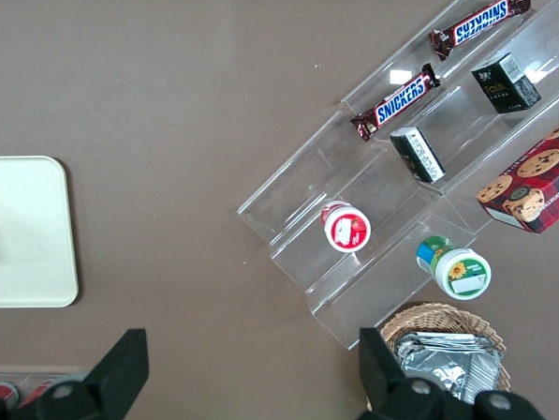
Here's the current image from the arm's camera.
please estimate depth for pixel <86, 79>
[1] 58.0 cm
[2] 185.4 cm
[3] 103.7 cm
[1] 58.0 cm
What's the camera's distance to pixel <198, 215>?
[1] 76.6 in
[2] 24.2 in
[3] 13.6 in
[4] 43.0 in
[2] 24.2 in
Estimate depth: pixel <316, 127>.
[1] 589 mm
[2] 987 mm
[1] 589 mm
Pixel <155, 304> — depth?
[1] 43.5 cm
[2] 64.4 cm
[2] 64.4 cm
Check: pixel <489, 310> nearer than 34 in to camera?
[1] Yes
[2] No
[1] Yes
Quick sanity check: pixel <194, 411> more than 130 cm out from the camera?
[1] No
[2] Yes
[1] No
